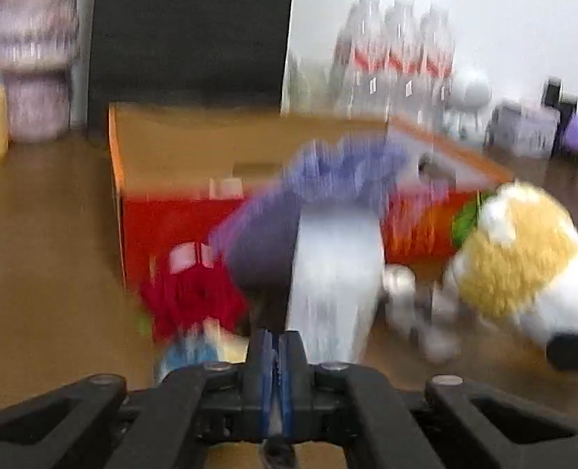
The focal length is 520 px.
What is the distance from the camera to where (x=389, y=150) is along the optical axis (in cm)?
27.2

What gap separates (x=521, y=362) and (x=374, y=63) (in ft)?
1.820

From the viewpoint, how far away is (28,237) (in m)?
0.380

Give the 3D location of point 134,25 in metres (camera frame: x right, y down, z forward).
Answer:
(-0.190, -0.256, 0.581)

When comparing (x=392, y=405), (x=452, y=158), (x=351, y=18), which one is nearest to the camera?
(x=392, y=405)

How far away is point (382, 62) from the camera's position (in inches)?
29.40

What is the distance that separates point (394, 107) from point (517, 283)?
60.3 cm

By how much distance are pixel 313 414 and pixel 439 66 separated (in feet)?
2.536

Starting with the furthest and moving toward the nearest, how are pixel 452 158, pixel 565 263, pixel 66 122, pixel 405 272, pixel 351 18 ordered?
pixel 351 18
pixel 66 122
pixel 452 158
pixel 405 272
pixel 565 263

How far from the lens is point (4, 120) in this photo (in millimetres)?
529

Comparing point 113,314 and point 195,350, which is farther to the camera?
point 113,314

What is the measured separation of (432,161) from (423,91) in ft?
1.012

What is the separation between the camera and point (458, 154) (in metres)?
0.491

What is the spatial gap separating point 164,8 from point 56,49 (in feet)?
0.475

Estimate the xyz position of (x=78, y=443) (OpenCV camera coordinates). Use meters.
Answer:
(-0.032, 0.033, 0.071)

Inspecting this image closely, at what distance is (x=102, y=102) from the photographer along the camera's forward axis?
0.606 metres

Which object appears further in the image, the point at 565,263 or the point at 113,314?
the point at 113,314

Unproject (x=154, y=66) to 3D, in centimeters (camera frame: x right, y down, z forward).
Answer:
(-16.7, -20.9, 60.8)

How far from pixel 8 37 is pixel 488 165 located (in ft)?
1.832

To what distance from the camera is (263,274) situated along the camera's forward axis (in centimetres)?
31.6

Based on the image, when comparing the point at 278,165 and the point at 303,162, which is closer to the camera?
the point at 303,162

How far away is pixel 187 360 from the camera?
236mm

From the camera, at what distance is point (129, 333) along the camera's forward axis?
0.294m
